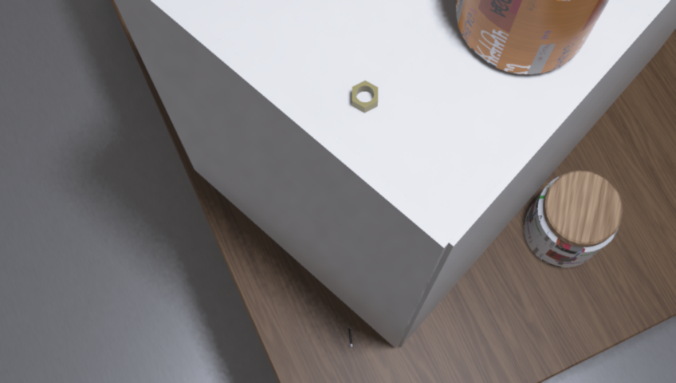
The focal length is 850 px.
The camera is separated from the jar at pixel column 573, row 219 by 85.8 cm.
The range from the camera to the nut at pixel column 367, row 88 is 52.6 cm.
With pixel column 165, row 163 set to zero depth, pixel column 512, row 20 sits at -115.5 cm.
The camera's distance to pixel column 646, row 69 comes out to 101.5 cm.
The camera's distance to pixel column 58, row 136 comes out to 164.7 cm.
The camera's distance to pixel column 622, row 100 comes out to 100.2 cm.
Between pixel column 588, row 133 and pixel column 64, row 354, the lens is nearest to pixel column 588, row 133.
